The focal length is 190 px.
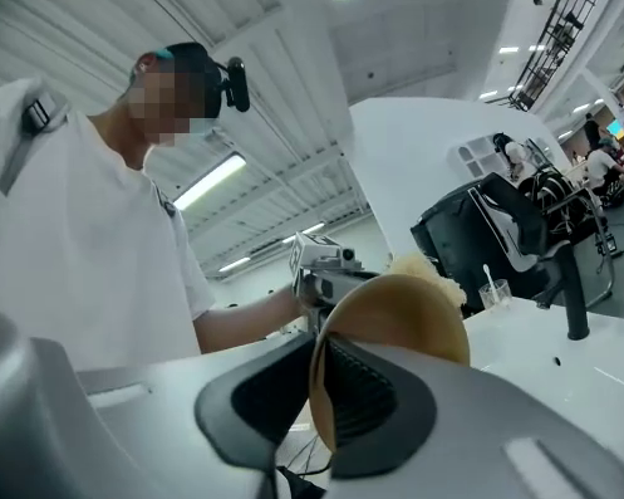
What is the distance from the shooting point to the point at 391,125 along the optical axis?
2.703m

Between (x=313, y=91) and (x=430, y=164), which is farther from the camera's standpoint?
(x=430, y=164)

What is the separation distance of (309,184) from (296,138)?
117.0cm

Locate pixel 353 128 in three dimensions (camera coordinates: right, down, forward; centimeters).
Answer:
(50.7, -149.9, 207.5)

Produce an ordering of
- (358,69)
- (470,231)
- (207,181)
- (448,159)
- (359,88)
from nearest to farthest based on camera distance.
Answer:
(470,231)
(207,181)
(448,159)
(358,69)
(359,88)

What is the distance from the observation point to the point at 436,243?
1.594 meters

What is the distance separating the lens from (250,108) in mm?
1646

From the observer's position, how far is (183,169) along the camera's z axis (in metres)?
2.051

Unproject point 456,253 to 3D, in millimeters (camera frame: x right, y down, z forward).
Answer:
(1127, 40, 1263)

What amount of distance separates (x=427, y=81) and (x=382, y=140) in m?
5.048

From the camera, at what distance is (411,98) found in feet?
8.735

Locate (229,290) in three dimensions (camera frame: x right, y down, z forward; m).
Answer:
(-2.711, 1.367, 5.933)

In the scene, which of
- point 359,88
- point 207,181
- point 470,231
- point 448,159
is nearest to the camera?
point 470,231

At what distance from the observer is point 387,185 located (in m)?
1.914

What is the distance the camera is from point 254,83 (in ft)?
4.588

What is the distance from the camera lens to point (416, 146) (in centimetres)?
253.5

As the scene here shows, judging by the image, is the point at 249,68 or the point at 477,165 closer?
the point at 249,68

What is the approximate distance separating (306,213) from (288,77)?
315.9 cm

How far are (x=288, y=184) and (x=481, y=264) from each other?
8.825 feet

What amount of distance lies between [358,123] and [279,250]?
147.62 inches

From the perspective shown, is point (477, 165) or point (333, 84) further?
point (477, 165)

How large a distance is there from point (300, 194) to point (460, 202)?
9.565 feet

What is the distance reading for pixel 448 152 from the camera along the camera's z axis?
90.97 inches
